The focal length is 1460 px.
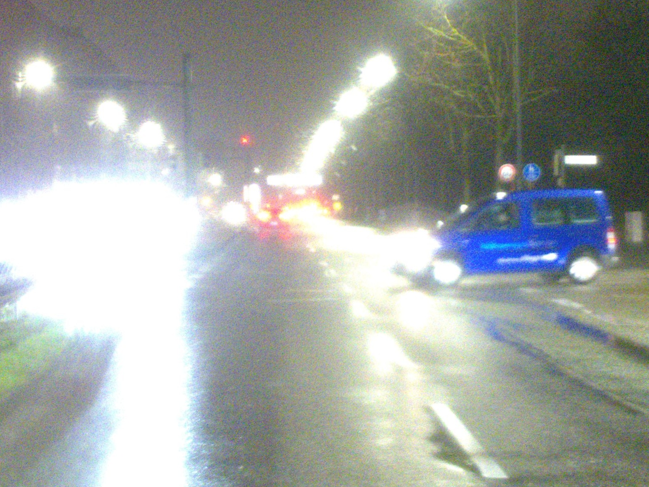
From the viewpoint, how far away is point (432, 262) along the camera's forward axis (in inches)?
1081

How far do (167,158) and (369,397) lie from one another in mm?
30555

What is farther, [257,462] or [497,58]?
[497,58]

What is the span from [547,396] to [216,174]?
30464 millimetres

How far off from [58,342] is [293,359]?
2.36 m

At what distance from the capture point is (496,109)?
57.5 m

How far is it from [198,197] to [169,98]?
2947 mm

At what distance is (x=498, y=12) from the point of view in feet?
192

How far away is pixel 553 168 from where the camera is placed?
52.6 meters

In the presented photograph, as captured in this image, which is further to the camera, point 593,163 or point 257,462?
point 593,163

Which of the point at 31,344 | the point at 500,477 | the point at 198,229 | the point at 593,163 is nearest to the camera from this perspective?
the point at 500,477

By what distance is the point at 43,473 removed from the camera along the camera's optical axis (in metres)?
8.56

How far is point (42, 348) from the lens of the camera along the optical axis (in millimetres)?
13693

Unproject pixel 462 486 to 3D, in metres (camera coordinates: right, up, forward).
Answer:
(0.78, -1.37, 8.30)

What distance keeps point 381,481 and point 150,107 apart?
34.2 meters

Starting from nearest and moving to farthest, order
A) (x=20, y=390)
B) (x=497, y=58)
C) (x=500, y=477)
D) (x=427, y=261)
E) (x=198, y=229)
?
(x=500, y=477) < (x=20, y=390) < (x=427, y=261) < (x=198, y=229) < (x=497, y=58)

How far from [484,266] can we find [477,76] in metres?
29.5

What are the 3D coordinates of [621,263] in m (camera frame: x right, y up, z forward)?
(5.62, -0.37, 27.61)

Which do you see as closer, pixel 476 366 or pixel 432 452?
pixel 432 452

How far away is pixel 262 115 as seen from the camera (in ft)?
138

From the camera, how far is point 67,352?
13.9 meters

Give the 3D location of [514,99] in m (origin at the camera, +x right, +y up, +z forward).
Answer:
(6.86, 5.17, 52.76)

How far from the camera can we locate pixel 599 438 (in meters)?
10.0
